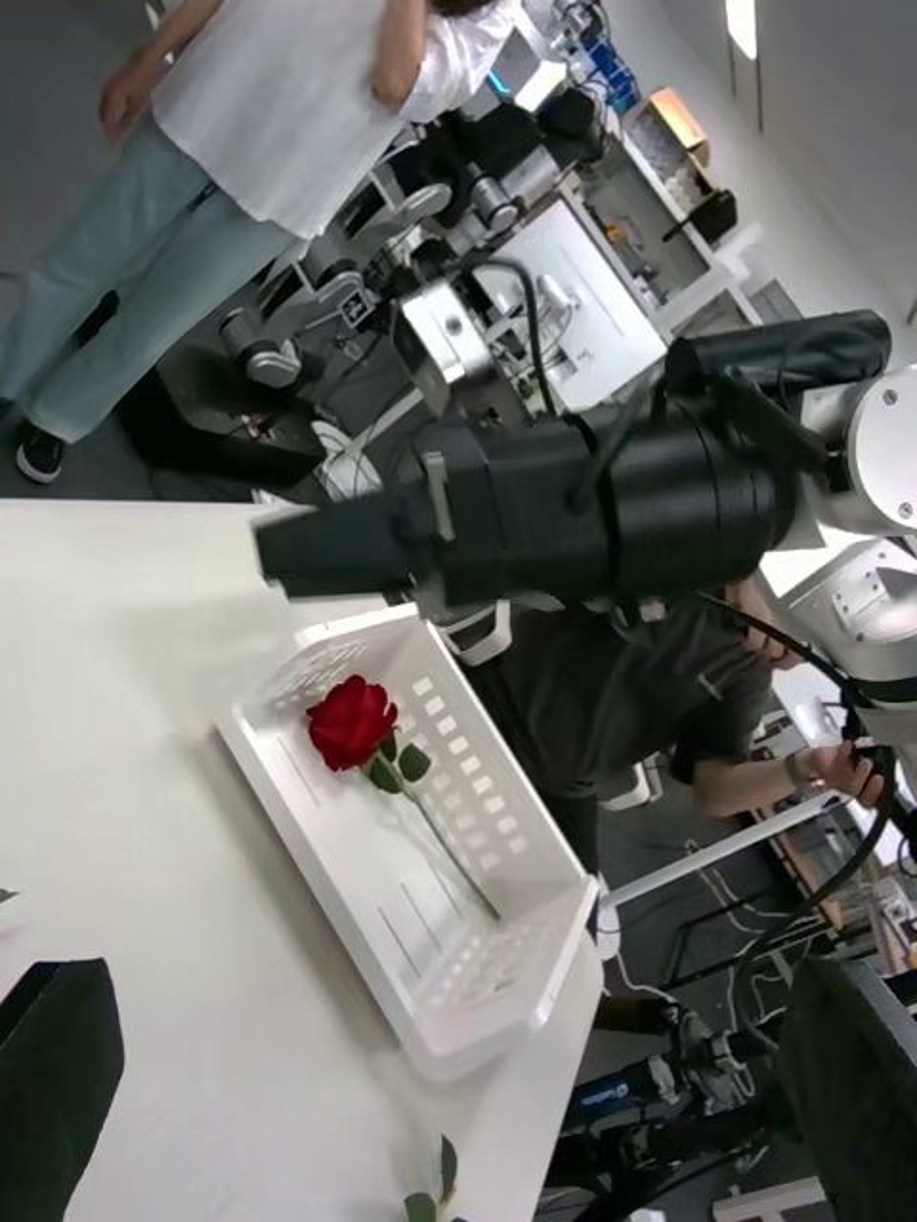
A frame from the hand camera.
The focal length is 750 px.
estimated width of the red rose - 8.3 cm
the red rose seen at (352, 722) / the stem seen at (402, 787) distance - 10.3 cm
